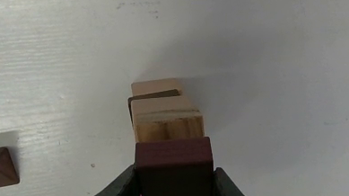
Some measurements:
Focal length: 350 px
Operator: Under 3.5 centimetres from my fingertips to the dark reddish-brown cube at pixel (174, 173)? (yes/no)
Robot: yes
